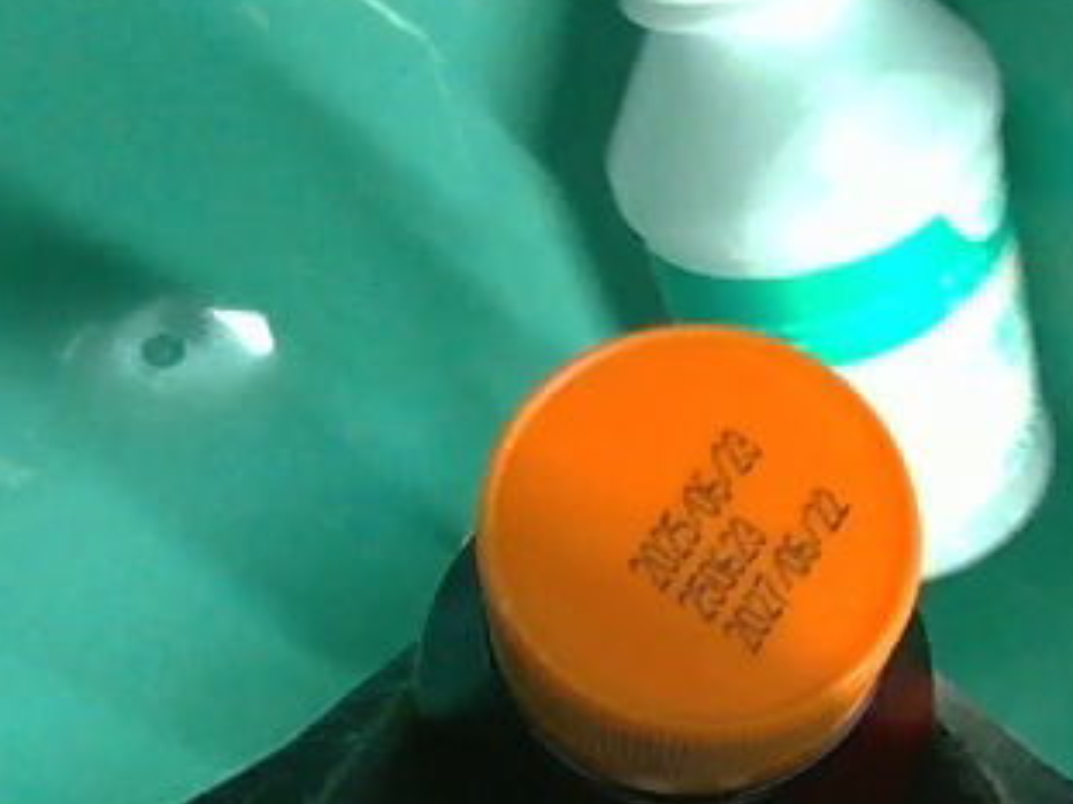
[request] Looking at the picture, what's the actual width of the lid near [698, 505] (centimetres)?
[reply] I'd estimate 3.0 centimetres.
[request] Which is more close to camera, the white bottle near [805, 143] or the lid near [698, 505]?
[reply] The lid is closer to the camera.
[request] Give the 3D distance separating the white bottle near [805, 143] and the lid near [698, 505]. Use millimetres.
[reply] 63 millimetres or so.
